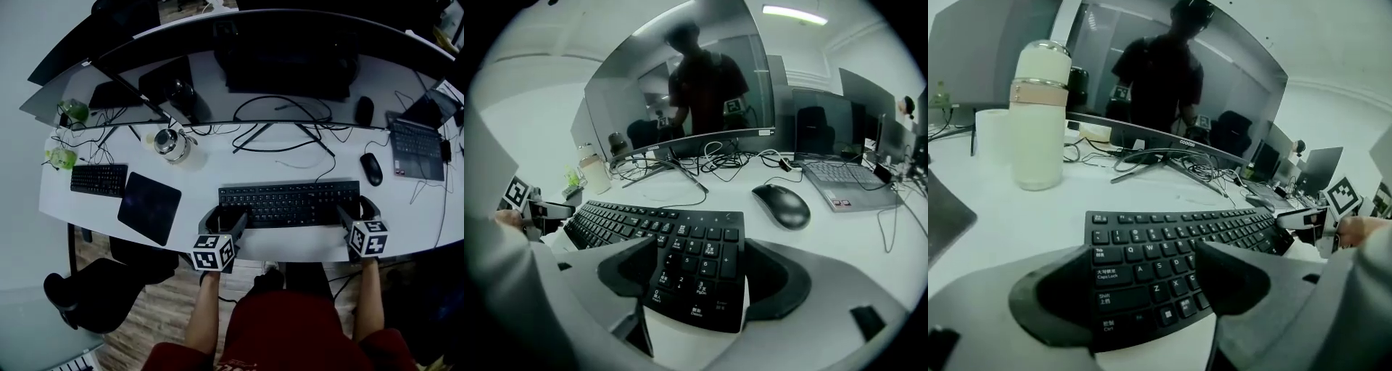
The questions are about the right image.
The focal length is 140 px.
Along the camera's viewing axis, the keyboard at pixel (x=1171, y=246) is 139 mm out.
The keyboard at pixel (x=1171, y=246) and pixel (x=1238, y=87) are 404 mm apart.
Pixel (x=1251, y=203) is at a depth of 419 mm.
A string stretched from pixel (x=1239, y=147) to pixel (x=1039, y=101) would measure 484 mm.
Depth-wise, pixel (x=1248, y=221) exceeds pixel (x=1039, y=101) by 136 mm.
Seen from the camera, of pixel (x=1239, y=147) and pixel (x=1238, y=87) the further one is pixel (x=1239, y=147).
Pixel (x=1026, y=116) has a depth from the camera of 104 mm.
